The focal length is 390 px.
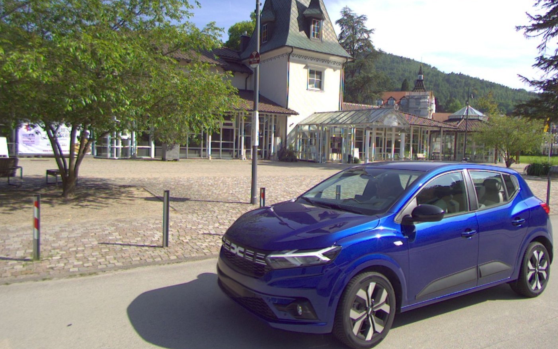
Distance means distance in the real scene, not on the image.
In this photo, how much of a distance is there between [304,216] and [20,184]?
9997 mm

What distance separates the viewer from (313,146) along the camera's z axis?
2886 cm

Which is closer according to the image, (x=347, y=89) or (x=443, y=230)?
(x=443, y=230)

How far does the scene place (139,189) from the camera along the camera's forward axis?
11.3 meters

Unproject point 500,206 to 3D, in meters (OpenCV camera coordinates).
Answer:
(2.40, 0.33, 4.29)

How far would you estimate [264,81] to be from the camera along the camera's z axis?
3102 cm

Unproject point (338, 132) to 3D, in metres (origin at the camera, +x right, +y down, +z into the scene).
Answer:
(4.79, -3.30, 31.69)

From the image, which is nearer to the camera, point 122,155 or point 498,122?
point 122,155

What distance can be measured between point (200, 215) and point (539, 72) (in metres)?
28.2

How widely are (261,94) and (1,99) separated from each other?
23.5 metres

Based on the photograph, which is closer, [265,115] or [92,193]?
[92,193]

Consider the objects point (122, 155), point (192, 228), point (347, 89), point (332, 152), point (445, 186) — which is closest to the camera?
point (445, 186)

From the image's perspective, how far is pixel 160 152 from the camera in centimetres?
2274

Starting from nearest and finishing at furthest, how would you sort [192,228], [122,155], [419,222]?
[419,222]
[192,228]
[122,155]

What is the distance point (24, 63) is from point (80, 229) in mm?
2669

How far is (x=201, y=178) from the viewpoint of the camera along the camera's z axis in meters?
14.0

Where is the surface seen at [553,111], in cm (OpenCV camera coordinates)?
(1682, -373, 2400)

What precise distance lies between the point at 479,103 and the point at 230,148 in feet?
132

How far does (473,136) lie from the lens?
36.3 metres

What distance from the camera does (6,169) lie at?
10.7 m

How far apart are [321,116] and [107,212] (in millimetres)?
21045

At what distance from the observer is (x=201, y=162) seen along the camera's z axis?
2054 cm

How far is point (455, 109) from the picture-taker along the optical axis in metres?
46.5
